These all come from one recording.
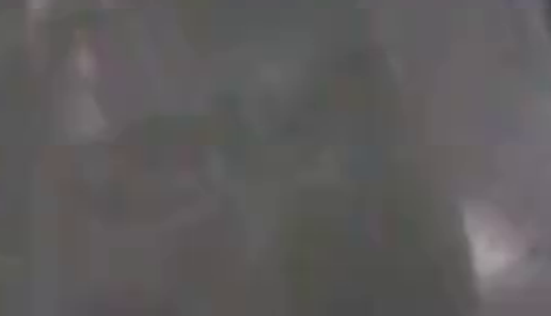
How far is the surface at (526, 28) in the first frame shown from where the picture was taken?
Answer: It's about 26.3 cm away.
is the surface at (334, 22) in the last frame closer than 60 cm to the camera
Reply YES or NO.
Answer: YES
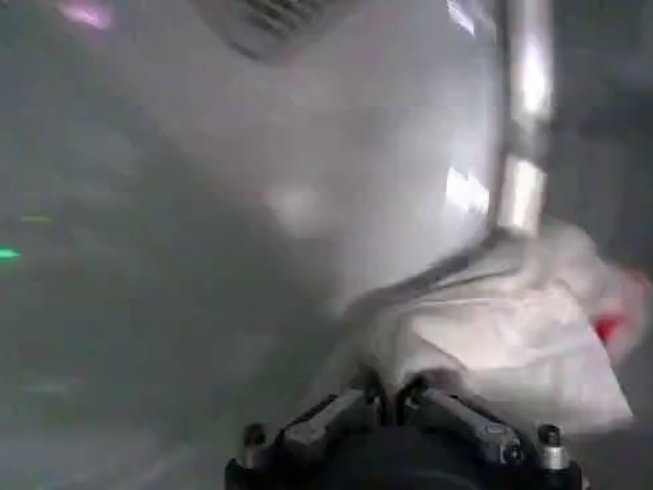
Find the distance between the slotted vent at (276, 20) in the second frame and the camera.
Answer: Roughly 21.9 cm from the viewpoint.
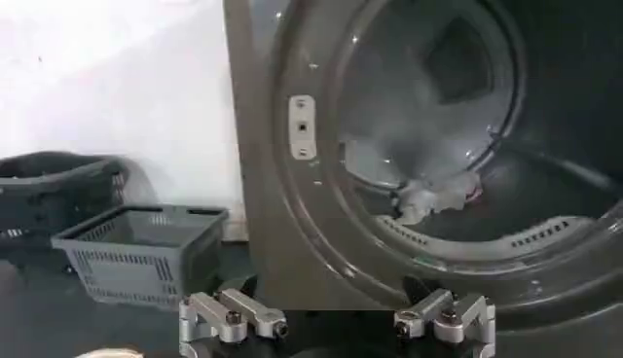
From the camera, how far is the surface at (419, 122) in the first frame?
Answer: Approximately 26.0 cm.
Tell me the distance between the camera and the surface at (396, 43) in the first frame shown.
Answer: That's 25.8 cm.
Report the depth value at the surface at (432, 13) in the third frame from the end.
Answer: Depth: 25.9 cm.
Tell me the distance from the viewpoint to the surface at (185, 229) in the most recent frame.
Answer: That's 5.5 cm.
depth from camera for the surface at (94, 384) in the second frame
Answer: Estimated at 22.3 cm.
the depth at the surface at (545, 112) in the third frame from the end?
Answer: The camera is 26.4 cm from the surface at (545, 112) in the third frame from the end.
